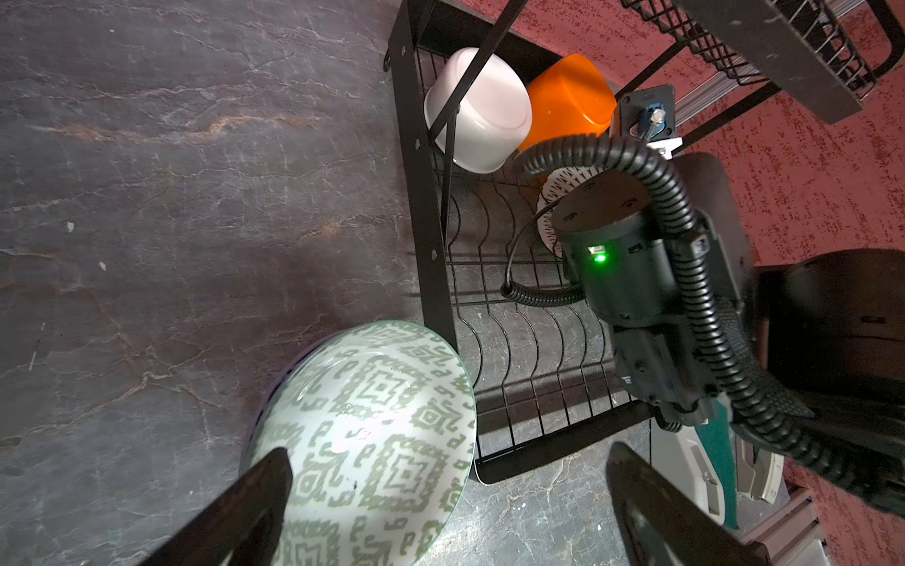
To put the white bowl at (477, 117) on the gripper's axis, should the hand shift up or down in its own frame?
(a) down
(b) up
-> b
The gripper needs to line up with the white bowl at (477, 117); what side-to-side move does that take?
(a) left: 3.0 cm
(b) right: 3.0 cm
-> b
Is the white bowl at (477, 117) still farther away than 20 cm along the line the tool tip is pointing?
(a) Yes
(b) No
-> a
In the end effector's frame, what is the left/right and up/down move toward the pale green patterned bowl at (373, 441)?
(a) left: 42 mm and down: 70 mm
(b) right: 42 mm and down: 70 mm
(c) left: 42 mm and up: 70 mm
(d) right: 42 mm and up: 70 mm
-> a
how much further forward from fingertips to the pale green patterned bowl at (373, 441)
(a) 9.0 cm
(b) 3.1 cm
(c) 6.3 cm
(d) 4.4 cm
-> c
